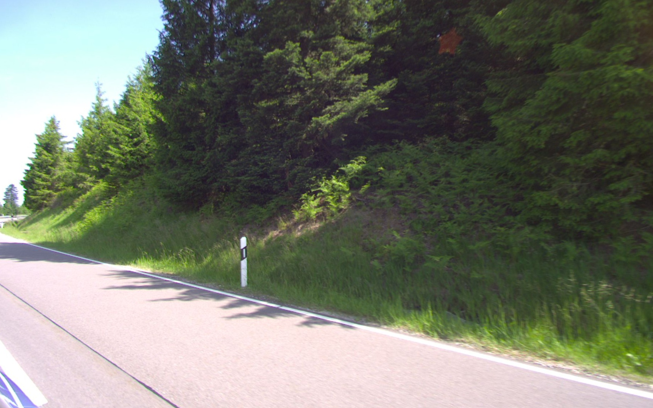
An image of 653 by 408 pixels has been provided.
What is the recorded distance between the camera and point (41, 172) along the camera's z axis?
42009mm

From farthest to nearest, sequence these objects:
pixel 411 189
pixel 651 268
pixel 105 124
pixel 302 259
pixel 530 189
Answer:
pixel 105 124 → pixel 411 189 → pixel 302 259 → pixel 530 189 → pixel 651 268

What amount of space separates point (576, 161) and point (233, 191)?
12.2m

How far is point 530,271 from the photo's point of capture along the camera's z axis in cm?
661

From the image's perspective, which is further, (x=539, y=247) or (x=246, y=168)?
(x=246, y=168)

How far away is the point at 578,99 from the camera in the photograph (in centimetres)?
605

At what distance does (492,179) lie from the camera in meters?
9.61

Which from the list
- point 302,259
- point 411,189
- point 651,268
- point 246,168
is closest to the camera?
point 651,268

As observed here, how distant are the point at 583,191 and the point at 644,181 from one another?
44.7 inches

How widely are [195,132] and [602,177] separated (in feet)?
44.8

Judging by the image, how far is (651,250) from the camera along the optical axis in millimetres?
6046

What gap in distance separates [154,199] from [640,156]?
19027 mm

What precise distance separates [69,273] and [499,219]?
10442mm

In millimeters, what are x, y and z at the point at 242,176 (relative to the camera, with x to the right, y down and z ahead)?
(-3033, -954, 13348)

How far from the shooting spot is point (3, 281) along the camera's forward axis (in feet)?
26.3

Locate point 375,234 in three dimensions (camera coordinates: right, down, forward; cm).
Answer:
(118, 72, 923)

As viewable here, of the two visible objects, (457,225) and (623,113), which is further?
(457,225)

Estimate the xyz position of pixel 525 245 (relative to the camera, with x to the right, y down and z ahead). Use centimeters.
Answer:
(354, 72, 686)

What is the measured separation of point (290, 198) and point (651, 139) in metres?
8.90

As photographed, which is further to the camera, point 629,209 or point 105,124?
point 105,124

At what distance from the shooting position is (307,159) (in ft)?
39.6

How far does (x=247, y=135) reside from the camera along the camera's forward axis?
12697 mm

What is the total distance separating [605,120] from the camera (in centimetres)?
636
